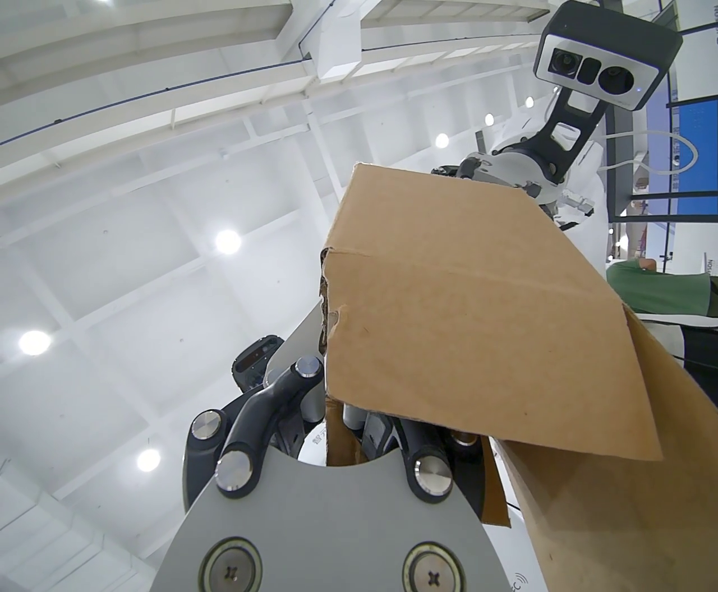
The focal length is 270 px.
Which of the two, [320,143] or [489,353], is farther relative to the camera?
[320,143]

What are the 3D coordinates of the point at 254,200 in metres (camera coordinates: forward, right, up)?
(3.062, -1.039, 1.075)

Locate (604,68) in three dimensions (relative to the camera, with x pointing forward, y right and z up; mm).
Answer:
(122, 138, 121)

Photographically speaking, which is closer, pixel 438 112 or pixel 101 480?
pixel 101 480

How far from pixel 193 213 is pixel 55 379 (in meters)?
2.208

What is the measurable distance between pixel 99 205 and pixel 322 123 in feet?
8.245

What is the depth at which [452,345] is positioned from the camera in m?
0.070

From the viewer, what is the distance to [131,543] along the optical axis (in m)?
3.228

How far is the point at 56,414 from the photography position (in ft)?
8.918

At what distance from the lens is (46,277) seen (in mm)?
2510

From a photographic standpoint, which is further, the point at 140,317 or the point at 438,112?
the point at 438,112

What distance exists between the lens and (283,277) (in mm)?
3330

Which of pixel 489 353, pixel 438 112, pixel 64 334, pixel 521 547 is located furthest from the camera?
pixel 438 112

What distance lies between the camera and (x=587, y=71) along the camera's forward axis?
128 millimetres

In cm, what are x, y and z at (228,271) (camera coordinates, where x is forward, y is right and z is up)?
(308.7, -133.1, 26.9)

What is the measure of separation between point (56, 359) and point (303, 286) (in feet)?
8.622

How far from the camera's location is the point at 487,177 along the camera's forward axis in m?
0.181

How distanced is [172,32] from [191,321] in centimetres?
282.0

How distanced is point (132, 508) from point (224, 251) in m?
3.317

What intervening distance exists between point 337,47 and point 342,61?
0.128m

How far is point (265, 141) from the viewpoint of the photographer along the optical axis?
2985 mm

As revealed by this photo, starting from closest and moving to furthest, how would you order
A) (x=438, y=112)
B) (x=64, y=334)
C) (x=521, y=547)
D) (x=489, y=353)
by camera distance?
1. (x=489, y=353)
2. (x=521, y=547)
3. (x=64, y=334)
4. (x=438, y=112)

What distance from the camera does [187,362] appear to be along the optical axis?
310.9 centimetres
